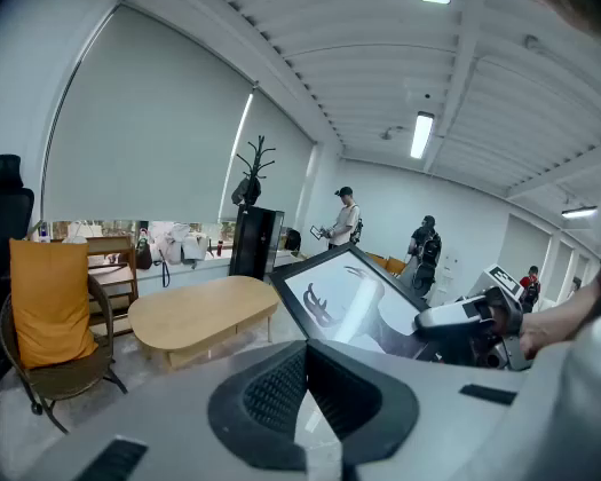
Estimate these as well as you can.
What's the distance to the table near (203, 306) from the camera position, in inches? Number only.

34.9

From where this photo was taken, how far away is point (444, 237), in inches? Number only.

114.6

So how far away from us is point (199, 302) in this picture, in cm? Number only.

90.6

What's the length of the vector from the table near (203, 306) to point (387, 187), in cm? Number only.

395.5

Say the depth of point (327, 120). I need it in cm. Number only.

284.5

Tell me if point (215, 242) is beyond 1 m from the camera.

yes

